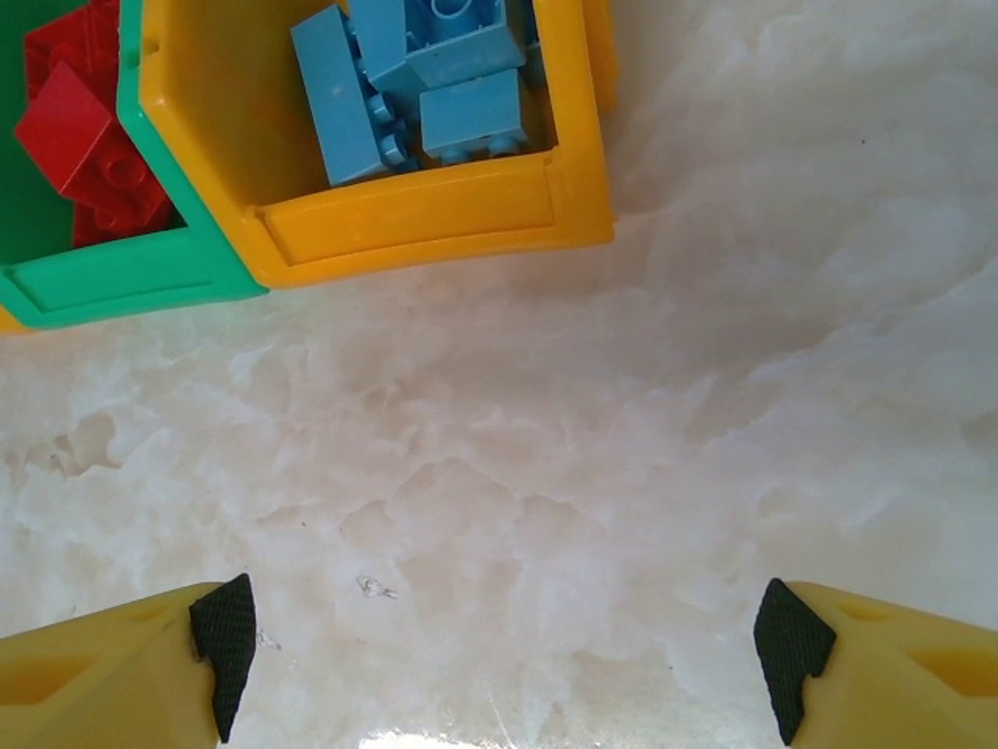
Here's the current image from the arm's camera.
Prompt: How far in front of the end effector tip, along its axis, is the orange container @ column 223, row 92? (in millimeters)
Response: 135 millimeters

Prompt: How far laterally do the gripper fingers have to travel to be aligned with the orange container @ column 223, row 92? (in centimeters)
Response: left by 8.3 centimeters

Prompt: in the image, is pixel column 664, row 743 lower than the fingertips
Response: yes

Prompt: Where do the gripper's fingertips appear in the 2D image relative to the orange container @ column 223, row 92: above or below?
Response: below

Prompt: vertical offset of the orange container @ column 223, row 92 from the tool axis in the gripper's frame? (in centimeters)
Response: up by 7.1 centimeters

